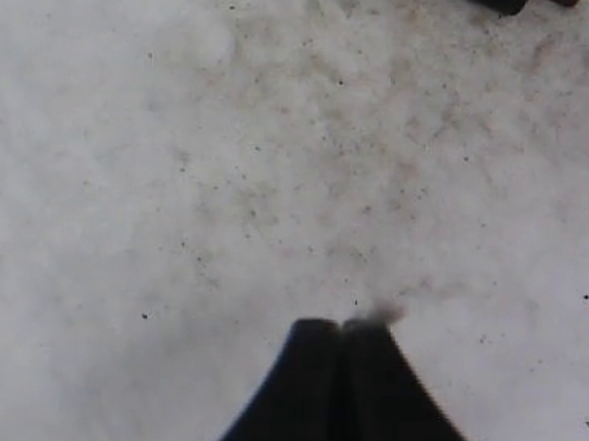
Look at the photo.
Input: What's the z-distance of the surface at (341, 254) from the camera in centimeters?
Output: 28.8
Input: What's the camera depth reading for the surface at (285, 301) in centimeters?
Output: 28.0
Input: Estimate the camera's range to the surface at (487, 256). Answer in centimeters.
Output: 30.1
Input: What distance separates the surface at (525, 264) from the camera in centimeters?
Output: 30.3
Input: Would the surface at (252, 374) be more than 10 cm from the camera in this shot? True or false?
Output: True.
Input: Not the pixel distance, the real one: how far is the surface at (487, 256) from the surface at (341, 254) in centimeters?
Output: 5.8
